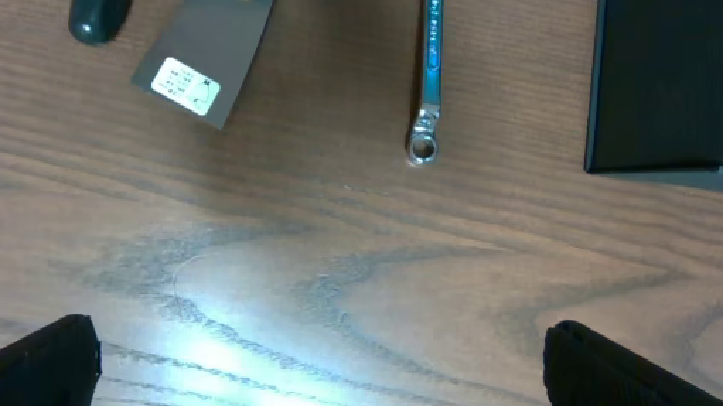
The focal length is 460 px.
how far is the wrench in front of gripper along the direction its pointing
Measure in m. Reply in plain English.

The along-axis distance from the fingertips to the wrench works out to 0.156 m.

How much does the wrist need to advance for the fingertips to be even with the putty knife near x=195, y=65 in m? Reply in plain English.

For the fingertips to be even with the putty knife near x=195, y=65, the arm must advance 0.159 m.

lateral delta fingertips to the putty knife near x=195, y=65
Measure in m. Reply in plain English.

Seen from the wrist camera, the putty knife near x=195, y=65 is offset from the fingertips by 0.063 m to the left.

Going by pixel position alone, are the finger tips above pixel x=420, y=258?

No.

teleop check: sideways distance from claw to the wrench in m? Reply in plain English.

Taken left-right from the claw, the wrench is located 0.052 m to the right.

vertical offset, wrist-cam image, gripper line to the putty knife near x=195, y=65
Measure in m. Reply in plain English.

The TCP, moving up or down in the tool frame to center on the putty knife near x=195, y=65, needs to go 0.024 m up.

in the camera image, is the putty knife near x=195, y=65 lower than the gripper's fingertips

No.

